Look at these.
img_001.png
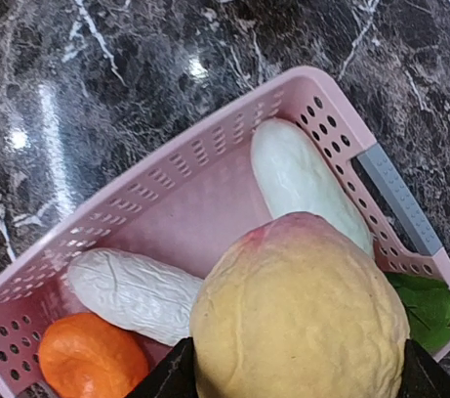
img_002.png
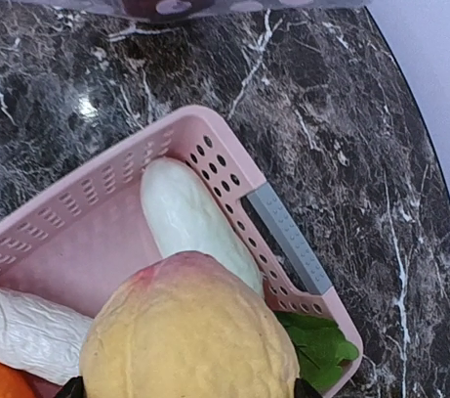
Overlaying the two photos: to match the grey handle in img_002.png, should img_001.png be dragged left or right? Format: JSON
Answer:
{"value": "left"}
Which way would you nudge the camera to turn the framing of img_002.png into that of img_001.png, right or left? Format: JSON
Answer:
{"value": "left"}
